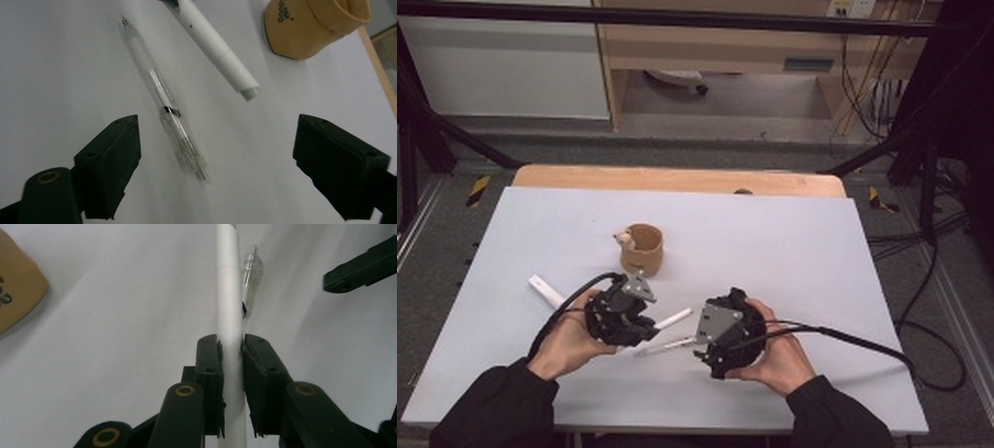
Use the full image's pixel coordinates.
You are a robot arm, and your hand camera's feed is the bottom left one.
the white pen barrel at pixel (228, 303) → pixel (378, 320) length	15.7 centimetres
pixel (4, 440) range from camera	15.8 centimetres
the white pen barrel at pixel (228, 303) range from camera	10.0 centimetres
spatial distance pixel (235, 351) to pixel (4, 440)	17.1 centimetres
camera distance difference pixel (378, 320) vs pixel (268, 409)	10.9 centimetres
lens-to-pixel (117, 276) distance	19.1 centimetres
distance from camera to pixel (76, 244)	19.9 centimetres
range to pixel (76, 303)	18.5 centimetres
